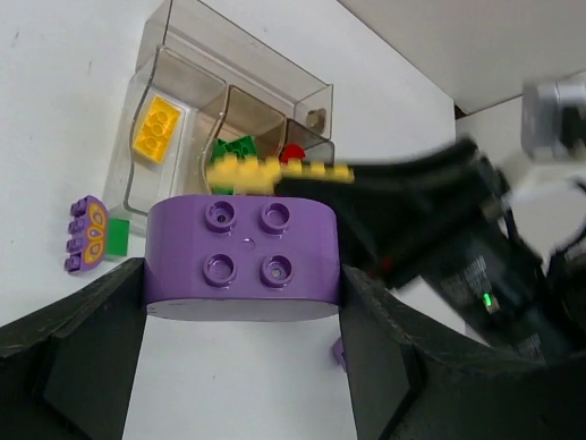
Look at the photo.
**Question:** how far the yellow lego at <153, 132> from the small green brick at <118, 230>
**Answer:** Just about 11.2 cm.

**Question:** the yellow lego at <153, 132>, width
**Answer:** 3.6 cm or so.

